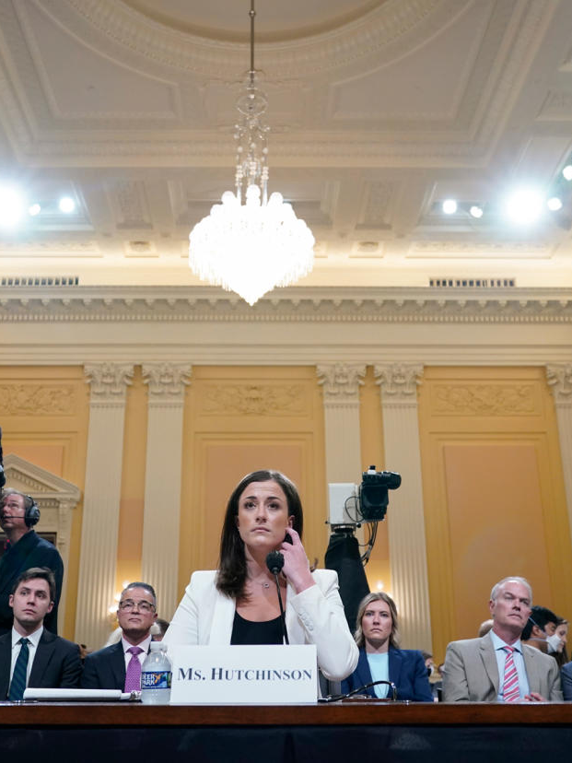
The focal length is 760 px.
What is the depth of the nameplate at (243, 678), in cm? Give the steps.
Endpoints: (172, 674), (318, 674)
Physical span ≈ 32.2 cm
Apparent span = 318 − 172 = 146 px
Distance = focal length × physical span / apparent span = 760 × 32.2 / 146 = 167.6 cm
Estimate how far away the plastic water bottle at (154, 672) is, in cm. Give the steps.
Endpoints: (157, 641), (155, 704)
Physical span ≈ 15.9 cm
Apparent span = √((157 − 155)² + (704 − 641)²) = 63 px
Distance = focal length × physical span / apparent span = 760 × 15.9 / 63 = 191.8 cm
